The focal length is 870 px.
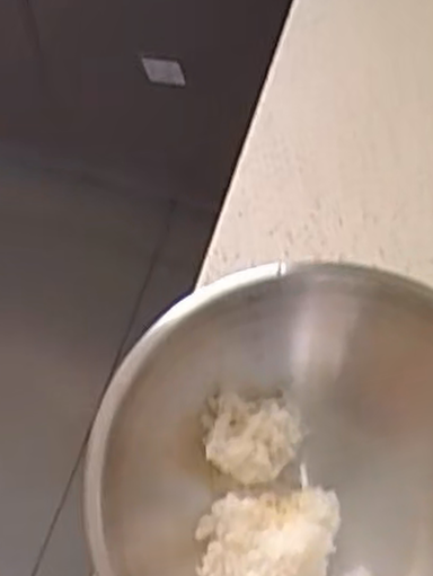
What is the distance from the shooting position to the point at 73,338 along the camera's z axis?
1.701 meters

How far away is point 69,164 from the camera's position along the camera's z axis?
4.915 feet

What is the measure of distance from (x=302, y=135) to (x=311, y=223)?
6.3 cm

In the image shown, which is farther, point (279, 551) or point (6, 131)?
point (6, 131)

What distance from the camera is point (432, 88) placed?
0.596 m

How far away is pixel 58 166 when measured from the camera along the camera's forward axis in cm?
150.0

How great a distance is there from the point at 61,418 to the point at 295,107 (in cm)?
126.8

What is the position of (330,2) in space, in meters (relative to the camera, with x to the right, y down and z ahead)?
(0.080, -0.201, 0.611)

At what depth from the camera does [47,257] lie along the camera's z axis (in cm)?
162.5

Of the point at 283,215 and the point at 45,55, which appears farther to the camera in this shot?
the point at 45,55

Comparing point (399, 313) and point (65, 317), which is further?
point (65, 317)

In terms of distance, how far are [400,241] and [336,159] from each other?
0.219ft

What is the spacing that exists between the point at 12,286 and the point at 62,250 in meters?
0.131

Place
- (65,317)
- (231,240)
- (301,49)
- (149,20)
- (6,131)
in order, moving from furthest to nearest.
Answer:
(65,317)
(6,131)
(149,20)
(301,49)
(231,240)

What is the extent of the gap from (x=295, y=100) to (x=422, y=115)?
0.085 metres

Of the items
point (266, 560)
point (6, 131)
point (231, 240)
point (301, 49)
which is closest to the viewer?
point (266, 560)

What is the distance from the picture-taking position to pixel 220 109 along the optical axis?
140.1cm

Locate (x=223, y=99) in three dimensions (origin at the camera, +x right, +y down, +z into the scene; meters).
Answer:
(0.011, -0.300, 1.379)

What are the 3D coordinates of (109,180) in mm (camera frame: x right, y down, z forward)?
(-188, -189, 1521)

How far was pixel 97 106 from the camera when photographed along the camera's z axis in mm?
1401

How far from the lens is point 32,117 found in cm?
143.1

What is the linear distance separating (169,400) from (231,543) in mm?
82

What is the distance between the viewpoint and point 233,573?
425 millimetres
